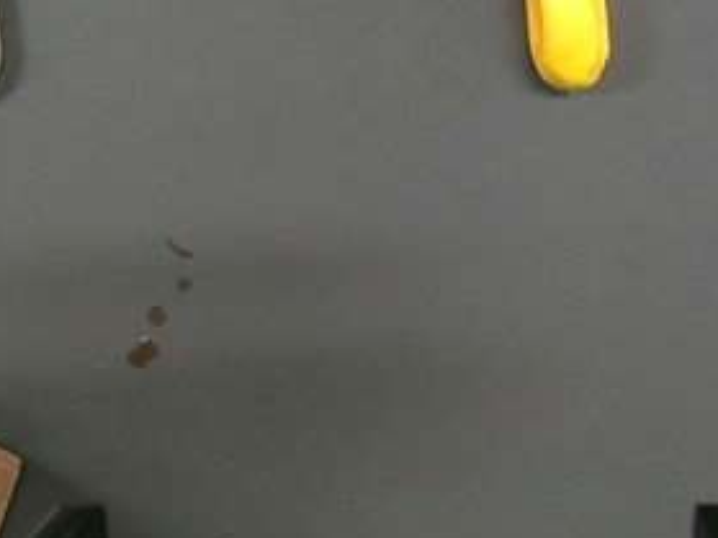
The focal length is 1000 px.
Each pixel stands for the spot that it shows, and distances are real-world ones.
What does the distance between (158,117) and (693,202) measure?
31.5 centimetres

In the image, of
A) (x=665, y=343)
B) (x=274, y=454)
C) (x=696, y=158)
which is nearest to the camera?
(x=696, y=158)

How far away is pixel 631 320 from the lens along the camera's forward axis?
58.5 centimetres

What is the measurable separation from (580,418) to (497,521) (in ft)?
0.286

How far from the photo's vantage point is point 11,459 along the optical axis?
0.659m

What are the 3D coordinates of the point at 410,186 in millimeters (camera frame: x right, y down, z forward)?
(31, -49, 578)

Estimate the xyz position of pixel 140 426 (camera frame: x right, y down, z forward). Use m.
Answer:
(-0.136, 0.097, 0.647)

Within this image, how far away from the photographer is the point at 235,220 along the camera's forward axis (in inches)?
23.55

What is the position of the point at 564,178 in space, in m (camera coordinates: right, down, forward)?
(0.119, -0.052, 0.565)

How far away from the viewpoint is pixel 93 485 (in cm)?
66.5

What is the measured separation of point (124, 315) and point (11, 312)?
71 millimetres

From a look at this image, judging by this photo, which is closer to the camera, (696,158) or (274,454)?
(696,158)

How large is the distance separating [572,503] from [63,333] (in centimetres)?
33.3

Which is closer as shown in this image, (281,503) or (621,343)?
(621,343)

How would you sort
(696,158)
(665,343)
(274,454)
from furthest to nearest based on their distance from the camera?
(274,454), (665,343), (696,158)

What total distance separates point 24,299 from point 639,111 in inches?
15.26

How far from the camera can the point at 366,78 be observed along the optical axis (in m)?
0.562

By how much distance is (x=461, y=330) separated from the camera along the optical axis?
1.971ft

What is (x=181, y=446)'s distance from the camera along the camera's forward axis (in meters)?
0.648

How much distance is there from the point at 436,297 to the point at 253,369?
0.123 metres

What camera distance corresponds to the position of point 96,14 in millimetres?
572

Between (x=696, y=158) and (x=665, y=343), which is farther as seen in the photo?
(x=665, y=343)

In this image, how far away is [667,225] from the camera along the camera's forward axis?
565mm
